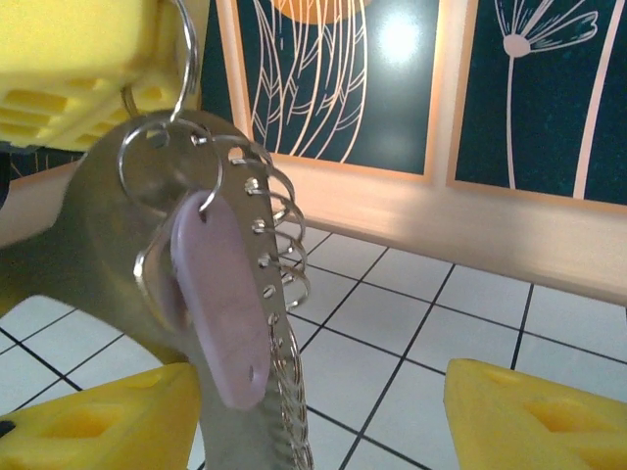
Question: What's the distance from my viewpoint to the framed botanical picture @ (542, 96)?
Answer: 431 millimetres

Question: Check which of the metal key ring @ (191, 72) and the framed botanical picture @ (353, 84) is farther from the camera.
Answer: the framed botanical picture

